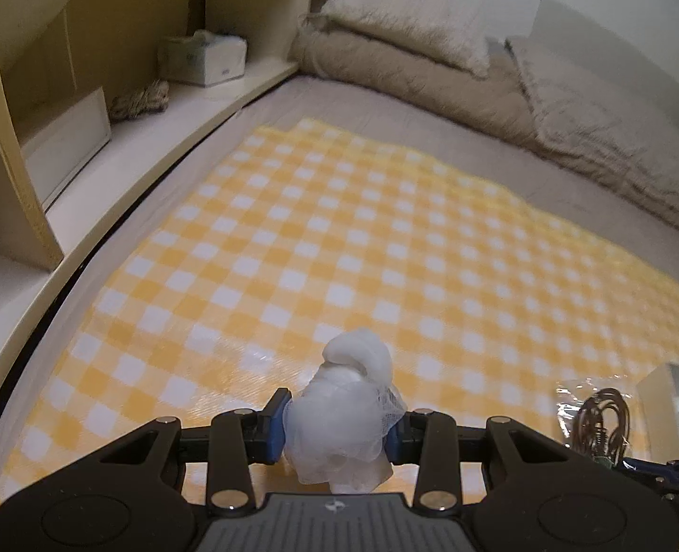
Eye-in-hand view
Does the spot at pixel (463, 215) lie beyond 240 mm of the camera?
A. Yes
B. No
Answer: A
How far from the camera would you say the spot at pixel (116, 256) is?
A. 2567 mm
B. 259 mm
C. 1194 mm
D. 556 mm
Answer: B
What's the camera depth reading for the spot at pixel (346, 153)?
A. 440 mm
B. 841 mm
Answer: A
Estimate the extra distance from the camera to the spot at pixel (423, 156) compared with the spot at pixel (586, 372).
A. 320 mm
B. 192 mm
C. 533 mm
D. 115 mm
Answer: B
What distance is the spot at pixel (565, 249) from the camera at?
A. 213 mm
B. 418 mm
Answer: B
